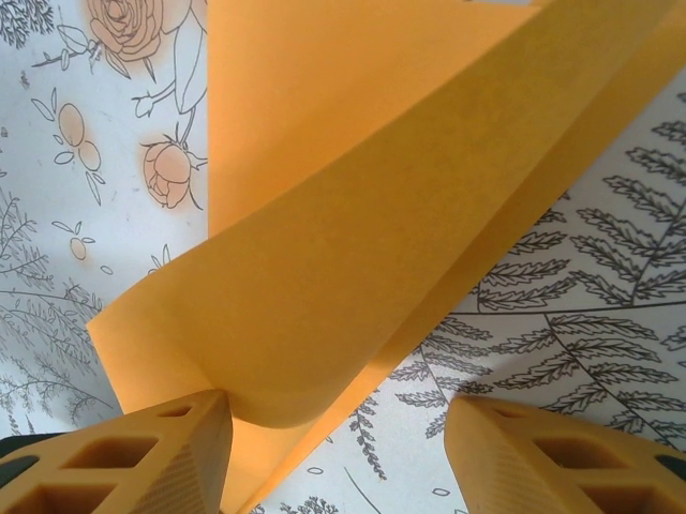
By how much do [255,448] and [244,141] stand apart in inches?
3.16

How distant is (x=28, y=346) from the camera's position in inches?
7.43

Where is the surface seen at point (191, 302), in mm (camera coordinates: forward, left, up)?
(95, 34, -10)

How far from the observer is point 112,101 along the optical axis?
0.358 ft

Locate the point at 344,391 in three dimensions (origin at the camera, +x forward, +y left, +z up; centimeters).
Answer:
(9.9, 0.0, -3.2)

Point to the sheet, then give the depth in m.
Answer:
(375, 214), 0.075 m

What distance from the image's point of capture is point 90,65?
0.11 meters

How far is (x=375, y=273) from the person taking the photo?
0.08 metres

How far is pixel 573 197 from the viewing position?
0.07m

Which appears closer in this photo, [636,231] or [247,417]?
[636,231]

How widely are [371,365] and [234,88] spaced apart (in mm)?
66

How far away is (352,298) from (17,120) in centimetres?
12.7

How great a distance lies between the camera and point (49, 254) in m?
0.15

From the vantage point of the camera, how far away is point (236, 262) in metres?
0.09

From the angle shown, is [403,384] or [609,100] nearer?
[609,100]

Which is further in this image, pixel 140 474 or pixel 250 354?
pixel 250 354

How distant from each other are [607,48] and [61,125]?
0.14m

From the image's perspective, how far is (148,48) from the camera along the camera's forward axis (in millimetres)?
97
